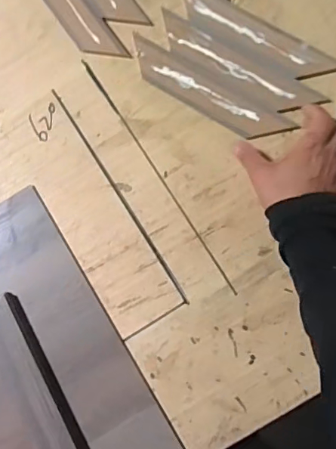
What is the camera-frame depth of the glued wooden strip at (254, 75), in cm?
52.2
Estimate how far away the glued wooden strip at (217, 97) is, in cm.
52.3
